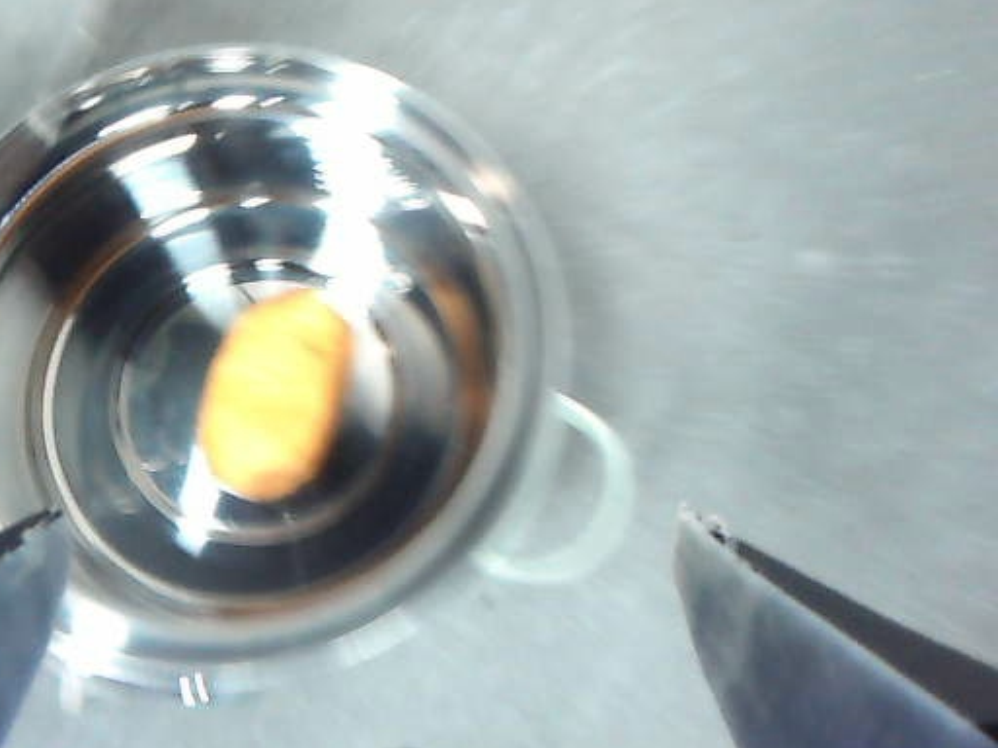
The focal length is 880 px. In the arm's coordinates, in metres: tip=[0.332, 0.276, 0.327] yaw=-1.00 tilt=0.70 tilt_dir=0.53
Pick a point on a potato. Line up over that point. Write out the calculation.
Potato: at (279, 392)
Where the gripper would land: (364, 603)
Offset right in the image ≈ -0.035 m
Offset up in the image ≈ 0.079 m
Image right, in the arm's axes = (cos(yaw), sin(yaw)) = (cos(-1.00), sin(-1.00)) = (0.540, -0.841)
Image up, in the arm's axes = (-sin(yaw), cos(yaw)) = (0.841, 0.540)
Move = offset right * image right + offset up * image up = -0.035 * (0.540, -0.841) + 0.079 * (0.841, 0.540) = (0.048, 0.072) m
New position = tip + move = (0.332, 0.276) + (0.048, 0.072) = (0.380, 0.348) m
Length of the move = sqrt(0.048^2 + 0.072^2) = 0.087 m
Lined up already (within 0.02 m)? 0.087 >= 0.02, so no
